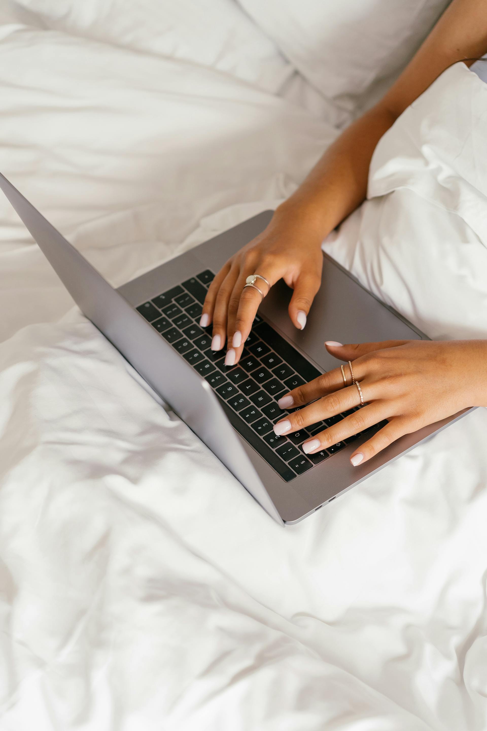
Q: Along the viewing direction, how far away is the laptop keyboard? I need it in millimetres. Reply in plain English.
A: That's 836 millimetres.
